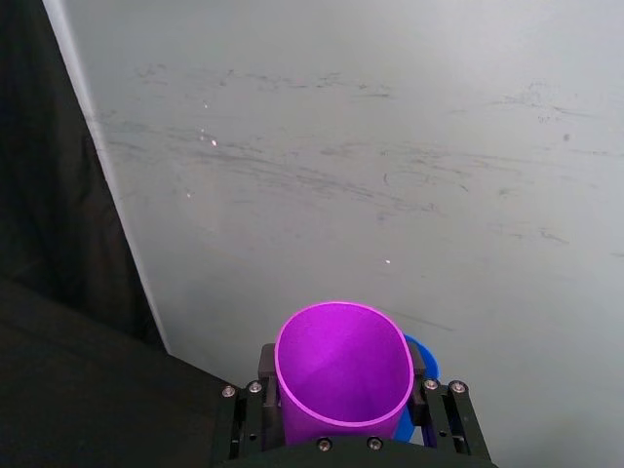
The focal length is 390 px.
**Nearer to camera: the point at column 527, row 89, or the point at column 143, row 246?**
The point at column 527, row 89

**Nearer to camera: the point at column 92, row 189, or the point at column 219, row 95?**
The point at column 219, row 95

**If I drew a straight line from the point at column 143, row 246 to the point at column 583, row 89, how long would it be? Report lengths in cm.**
Roughly 85.5 cm

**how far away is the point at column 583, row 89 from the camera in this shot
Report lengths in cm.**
Roughly 37.2 cm

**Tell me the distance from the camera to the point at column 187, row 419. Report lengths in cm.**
Roughly 38.9 cm

